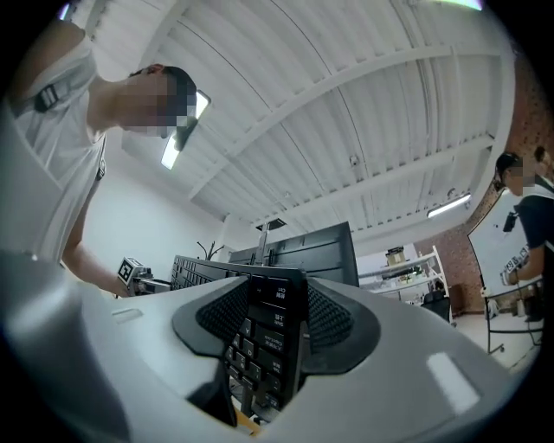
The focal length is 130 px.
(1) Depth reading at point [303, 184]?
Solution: The estimated depth of point [303, 184] from the camera is 2.2 meters.
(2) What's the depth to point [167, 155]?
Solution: Along the camera's viewing axis, point [167, 155] is 1.2 meters out.
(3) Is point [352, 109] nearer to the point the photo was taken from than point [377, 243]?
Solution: Yes.
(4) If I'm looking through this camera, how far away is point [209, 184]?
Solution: The camera is separated from point [209, 184] by 2.2 meters.
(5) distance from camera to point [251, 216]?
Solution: Point [251, 216] sits 3.0 meters from the camera.
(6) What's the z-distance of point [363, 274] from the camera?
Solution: The range from the camera to point [363, 274] is 2.7 meters.
